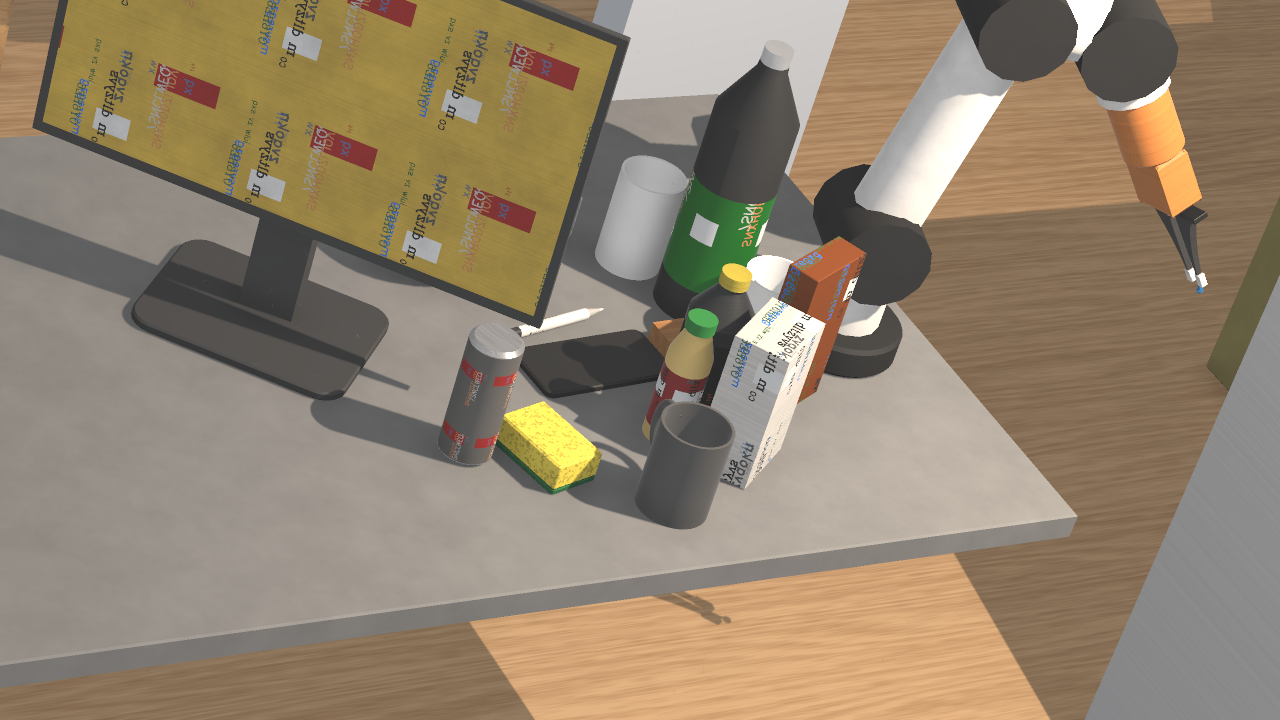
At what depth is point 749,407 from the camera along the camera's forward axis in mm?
3648

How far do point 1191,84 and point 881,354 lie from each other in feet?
7.768

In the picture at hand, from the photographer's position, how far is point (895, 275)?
3839 mm

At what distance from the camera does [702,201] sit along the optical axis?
382.7 centimetres

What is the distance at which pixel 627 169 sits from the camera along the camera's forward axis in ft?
12.875

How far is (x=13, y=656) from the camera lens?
3.221 meters

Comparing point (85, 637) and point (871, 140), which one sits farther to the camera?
point (871, 140)

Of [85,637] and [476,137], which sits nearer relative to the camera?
[85,637]

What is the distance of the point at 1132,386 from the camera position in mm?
5358

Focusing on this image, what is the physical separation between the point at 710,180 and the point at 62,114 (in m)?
0.642

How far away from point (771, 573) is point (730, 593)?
1.099m

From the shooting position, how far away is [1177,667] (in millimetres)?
4463

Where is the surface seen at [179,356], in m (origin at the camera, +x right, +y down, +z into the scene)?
(-0.434, -0.003, 3.624)

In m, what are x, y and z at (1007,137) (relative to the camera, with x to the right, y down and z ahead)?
(0.558, -0.338, 5.834)

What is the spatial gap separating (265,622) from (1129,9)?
3.511ft

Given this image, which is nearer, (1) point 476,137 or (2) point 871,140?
(1) point 476,137

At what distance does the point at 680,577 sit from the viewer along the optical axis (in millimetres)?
3570
